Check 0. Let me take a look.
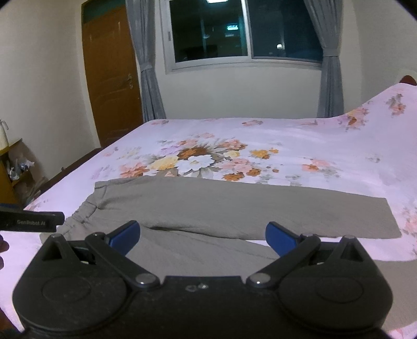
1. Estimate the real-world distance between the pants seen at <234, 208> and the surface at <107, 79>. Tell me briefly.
Estimated: 2.44 m.
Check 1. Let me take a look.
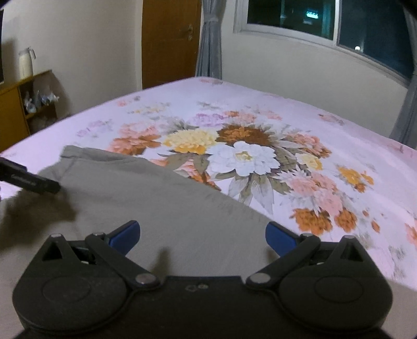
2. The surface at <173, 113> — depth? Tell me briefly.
Looks like 0.53 m.
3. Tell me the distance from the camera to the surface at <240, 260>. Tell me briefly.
Approximately 0.19 m.
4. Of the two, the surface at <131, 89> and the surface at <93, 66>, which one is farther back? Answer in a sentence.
My answer is the surface at <131, 89>.
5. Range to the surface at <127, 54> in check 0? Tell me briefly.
Roughly 1.81 m from the viewpoint.
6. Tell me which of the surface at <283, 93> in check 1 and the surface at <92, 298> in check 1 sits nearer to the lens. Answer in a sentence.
That would be the surface at <92, 298> in check 1.
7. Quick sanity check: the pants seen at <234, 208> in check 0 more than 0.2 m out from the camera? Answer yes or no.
Yes.
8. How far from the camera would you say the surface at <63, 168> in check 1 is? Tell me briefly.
Depth: 0.28 m.
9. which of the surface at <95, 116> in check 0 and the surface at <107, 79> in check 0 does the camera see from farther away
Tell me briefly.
The surface at <95, 116> in check 0, by depth.
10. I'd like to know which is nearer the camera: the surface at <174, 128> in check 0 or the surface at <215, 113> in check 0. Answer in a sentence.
The surface at <174, 128> in check 0 is in front.
